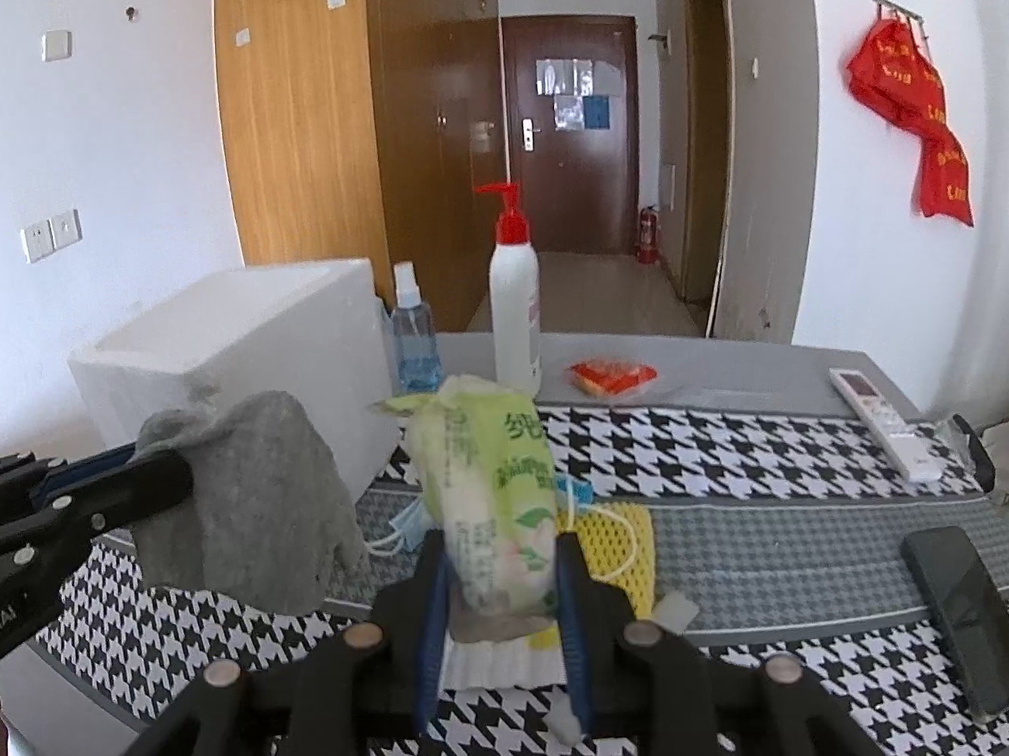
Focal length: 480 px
If I stand where the camera is, which way do I move my hand to go from the green-printed plastic tissue pack to the remote, left or right? Answer in JSON. Answer: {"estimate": "right"}
On which side should I place a label so it sits over the remote, right or left? Answer in JSON. Answer: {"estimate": "right"}
With one ping from a sonar on the camera, would it pick up the echo off the remote after the one off the green-printed plastic tissue pack? Answer in JSON. Answer: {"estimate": "yes"}
